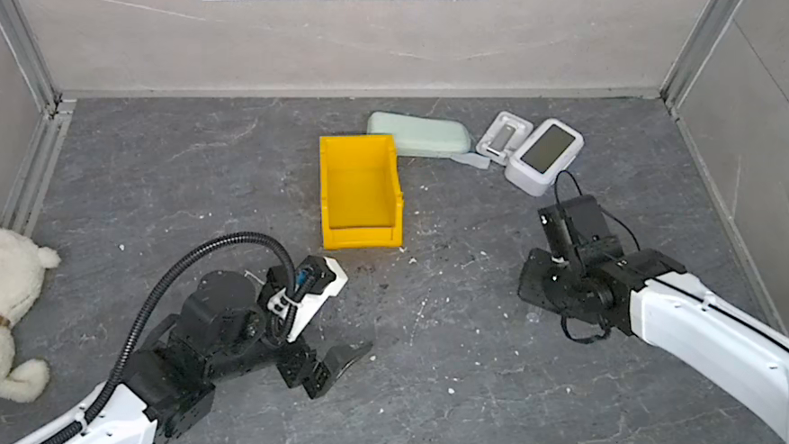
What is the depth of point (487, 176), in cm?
111.8
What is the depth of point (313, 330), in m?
0.94
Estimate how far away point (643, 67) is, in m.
1.24
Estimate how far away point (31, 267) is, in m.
0.93
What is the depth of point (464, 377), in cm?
89.4
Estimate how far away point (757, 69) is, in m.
1.05
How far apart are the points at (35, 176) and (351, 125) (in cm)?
56.6
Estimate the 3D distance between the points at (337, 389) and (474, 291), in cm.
25.1
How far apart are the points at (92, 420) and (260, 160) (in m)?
0.64
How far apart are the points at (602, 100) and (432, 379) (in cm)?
64.9
